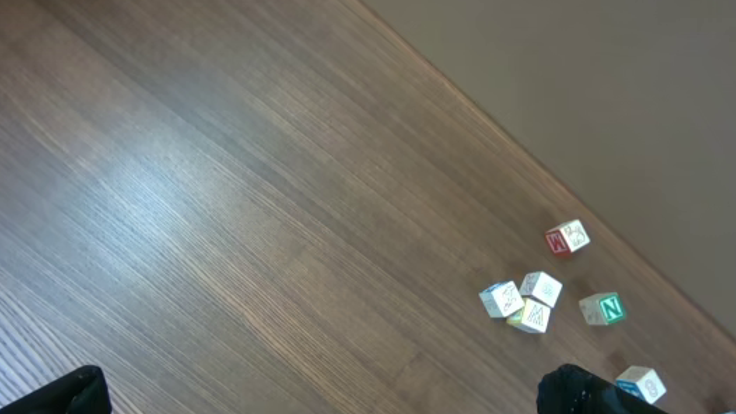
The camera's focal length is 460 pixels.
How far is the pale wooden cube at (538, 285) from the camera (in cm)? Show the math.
Physical span ≈ 3.9 cm
Edge pixels: (524, 279), (557, 294)
Span in pixels = √((557 − 524)² + (294 − 279)²) = 36 px
Distance = focal length × physical span ÷ span in pixels = 460 × 3.9 ÷ 36 = 49.8 cm
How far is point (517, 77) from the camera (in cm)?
51.9
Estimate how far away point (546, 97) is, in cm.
51.2
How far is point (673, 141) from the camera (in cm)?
45.8
